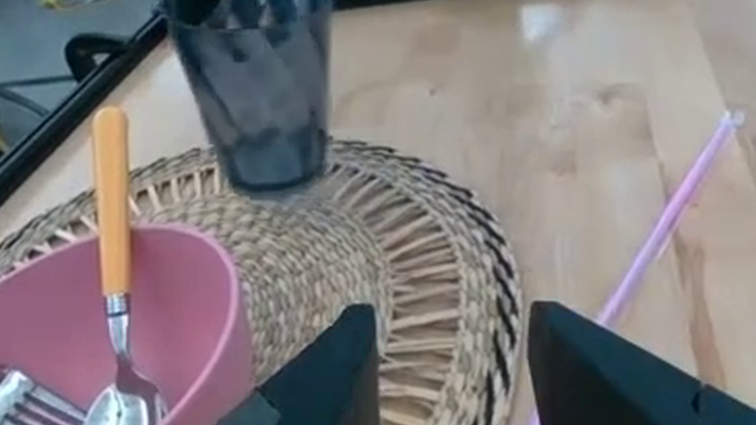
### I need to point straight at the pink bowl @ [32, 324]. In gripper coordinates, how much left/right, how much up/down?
17.9 centimeters left / 10.4 centimeters down

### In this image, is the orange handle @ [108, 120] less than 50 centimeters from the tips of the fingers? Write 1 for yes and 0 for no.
1

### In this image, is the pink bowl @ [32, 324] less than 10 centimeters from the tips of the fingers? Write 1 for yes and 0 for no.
0

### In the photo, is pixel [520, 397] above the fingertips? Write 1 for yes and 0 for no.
0

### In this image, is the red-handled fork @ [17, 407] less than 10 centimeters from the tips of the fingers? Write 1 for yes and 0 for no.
0

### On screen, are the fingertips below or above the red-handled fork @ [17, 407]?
above

